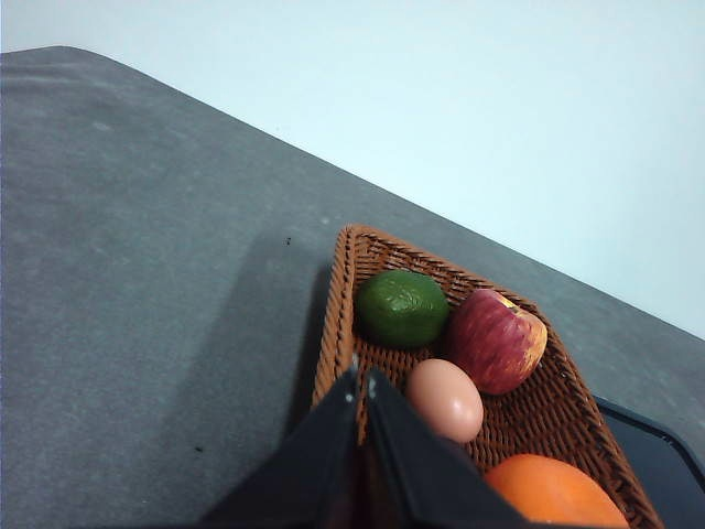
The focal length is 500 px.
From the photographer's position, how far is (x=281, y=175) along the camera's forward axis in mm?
613

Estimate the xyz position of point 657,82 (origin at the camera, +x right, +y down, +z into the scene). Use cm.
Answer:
(38.5, -24.1, 66.7)

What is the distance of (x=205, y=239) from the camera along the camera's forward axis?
41.6 centimetres

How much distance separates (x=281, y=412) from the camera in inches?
11.68

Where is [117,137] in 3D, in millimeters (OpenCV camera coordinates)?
(-247, -125, 498)

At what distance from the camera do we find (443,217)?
775 millimetres

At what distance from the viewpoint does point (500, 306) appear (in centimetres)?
36.4

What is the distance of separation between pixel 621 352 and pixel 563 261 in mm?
203

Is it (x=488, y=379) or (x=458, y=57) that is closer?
(x=488, y=379)

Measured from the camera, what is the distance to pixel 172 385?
279 mm

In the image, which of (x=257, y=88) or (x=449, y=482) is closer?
(x=449, y=482)

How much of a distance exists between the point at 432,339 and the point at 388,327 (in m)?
0.047

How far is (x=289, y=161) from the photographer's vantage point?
669mm

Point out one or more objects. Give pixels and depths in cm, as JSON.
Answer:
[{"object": "egg", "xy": [443, 400], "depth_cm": 29.9}]

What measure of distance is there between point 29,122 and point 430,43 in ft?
1.518

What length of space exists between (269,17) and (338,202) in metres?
0.254

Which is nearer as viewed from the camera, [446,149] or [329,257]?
[329,257]

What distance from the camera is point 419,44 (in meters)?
0.653
